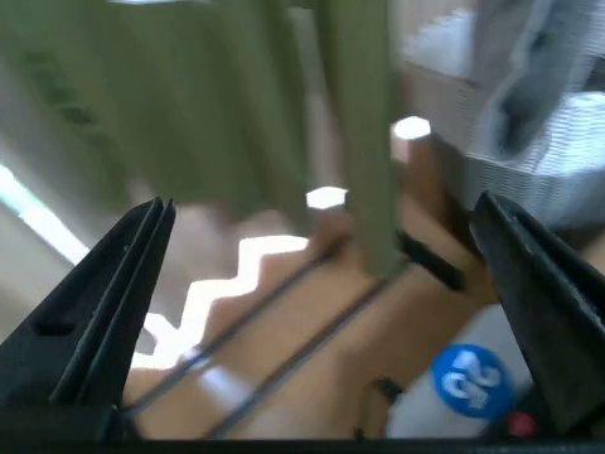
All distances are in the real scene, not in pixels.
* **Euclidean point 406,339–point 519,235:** 82.4 cm
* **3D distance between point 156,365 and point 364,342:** 47.6 cm
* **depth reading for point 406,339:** 90.5 cm
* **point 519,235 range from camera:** 13.3 cm
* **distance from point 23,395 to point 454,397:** 59.1 cm
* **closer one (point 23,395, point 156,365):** Point 23,395
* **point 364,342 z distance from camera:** 91.4 cm
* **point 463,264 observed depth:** 98.1 cm
